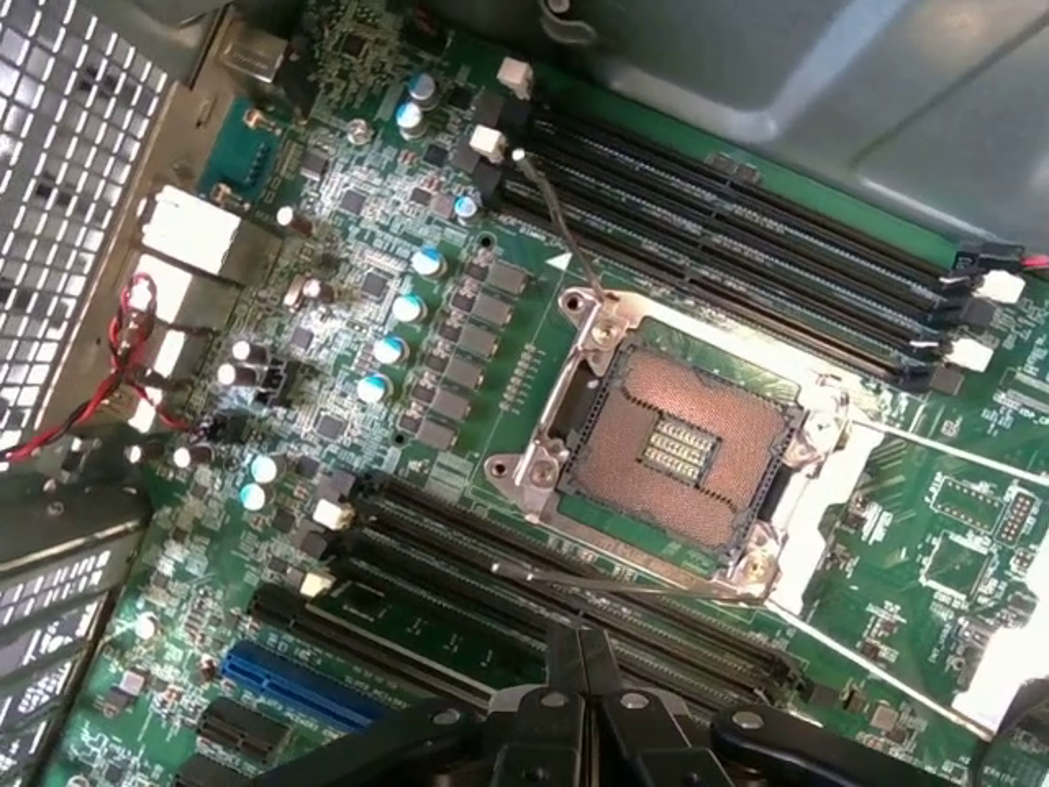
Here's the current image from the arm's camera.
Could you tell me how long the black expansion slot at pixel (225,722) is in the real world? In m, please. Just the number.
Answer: 0.025
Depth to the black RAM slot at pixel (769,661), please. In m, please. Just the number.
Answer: 0.195
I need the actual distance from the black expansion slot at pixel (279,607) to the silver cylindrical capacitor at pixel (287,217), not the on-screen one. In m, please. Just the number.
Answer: 0.117
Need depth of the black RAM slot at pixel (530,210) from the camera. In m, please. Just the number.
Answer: 0.195
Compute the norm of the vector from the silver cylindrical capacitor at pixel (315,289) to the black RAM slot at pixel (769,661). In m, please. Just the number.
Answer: 0.177
